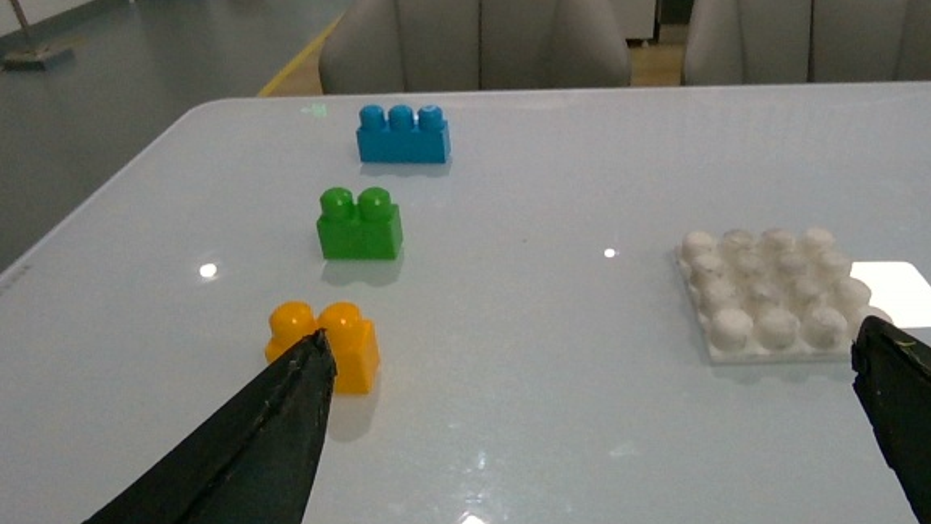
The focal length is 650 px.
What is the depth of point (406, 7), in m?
1.04
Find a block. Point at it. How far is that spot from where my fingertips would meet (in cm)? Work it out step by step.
Where the fingertips would meet: at (573, 324), depth ≈ 10.2 cm
Block: at (400, 138), depth ≈ 70.5 cm
Ahead = object depth − fingertip depth = 70.5 − 10.2 = 60.3 cm
Right of the fingertips ≈ -13.6 cm
Down from the fingertips ≈ -7.6 cm
Straight-line distance = √(ahead² + right² + down²) = √(60.3² + (-13.6)² + (-7.6)²) = 62.3 cm
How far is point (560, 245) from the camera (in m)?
0.58
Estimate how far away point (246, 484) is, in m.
0.07
